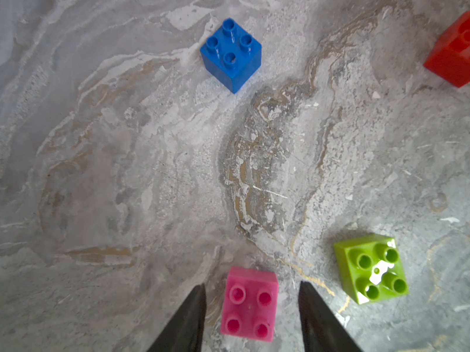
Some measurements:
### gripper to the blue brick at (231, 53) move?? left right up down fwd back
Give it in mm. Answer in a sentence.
Go 14 mm to the left, 99 mm up and 92 mm forward.

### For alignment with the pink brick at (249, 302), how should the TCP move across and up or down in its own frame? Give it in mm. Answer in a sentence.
The alignment correction needed for the pink brick at (249, 302) in the tool frame is 2 mm to the left and 27 mm down.

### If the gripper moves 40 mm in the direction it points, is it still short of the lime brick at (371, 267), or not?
no

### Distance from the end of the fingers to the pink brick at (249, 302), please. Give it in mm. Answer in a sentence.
The pink brick at (249, 302) is 30 mm away.

